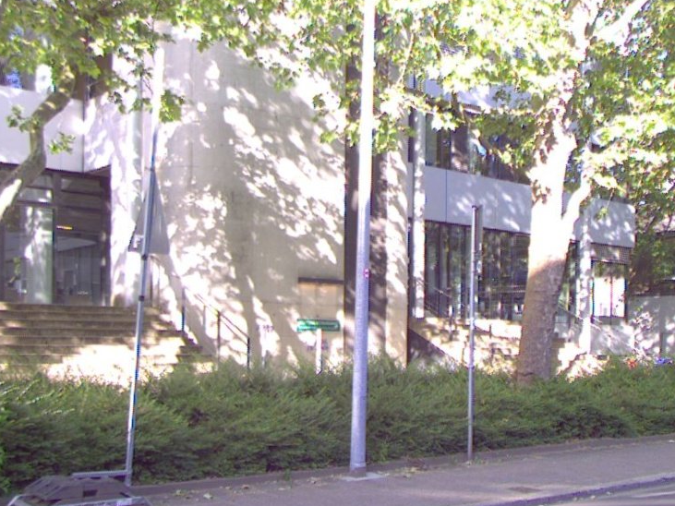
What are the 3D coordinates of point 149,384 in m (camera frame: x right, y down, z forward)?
(-2.20, 1.48, 10.62)

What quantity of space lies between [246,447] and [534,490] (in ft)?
10.4

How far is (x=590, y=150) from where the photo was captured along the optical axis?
15.0 meters

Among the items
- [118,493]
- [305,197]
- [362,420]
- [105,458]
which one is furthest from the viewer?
[305,197]

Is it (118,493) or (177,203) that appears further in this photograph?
(177,203)

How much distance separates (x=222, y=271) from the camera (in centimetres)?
1918

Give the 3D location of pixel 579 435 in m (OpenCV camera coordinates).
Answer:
(3.61, 2.62, 13.48)

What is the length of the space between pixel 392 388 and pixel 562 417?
3028 mm

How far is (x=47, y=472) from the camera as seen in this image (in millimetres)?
8289

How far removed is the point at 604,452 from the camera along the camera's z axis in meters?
12.7

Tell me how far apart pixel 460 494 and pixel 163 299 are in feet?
36.5

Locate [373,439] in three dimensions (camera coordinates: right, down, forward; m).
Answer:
(0.45, 2.23, 11.23)

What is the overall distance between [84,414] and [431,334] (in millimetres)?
14861

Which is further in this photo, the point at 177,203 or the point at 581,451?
the point at 177,203

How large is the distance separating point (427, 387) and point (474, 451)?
47.7 inches

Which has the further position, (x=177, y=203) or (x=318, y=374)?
(x=177, y=203)

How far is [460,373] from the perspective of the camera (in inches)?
559

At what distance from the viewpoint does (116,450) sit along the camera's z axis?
8.75 m

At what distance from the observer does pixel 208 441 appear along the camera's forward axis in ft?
31.4

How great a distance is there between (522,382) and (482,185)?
18.5m

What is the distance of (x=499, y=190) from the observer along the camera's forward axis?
32.3m

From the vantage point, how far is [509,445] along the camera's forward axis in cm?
1241

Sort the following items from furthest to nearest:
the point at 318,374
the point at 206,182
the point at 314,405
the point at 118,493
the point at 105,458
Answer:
1. the point at 206,182
2. the point at 318,374
3. the point at 314,405
4. the point at 105,458
5. the point at 118,493
